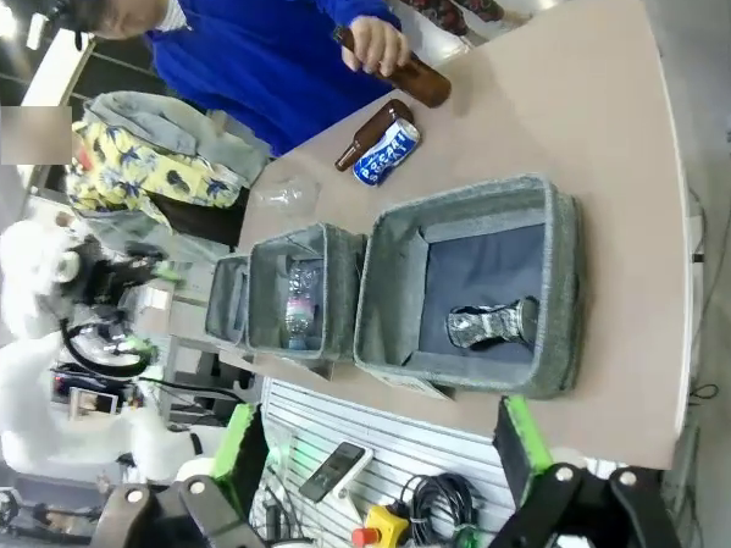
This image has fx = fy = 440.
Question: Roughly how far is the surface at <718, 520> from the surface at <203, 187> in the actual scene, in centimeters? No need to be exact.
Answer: Approximately 182 cm

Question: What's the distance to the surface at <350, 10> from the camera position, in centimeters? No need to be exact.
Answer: Approximately 60 cm

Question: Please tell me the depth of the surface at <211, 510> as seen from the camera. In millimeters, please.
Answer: Approximately 87 mm

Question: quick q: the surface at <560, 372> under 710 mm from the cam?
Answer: Yep

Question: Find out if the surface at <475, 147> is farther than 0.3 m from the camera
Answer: Yep

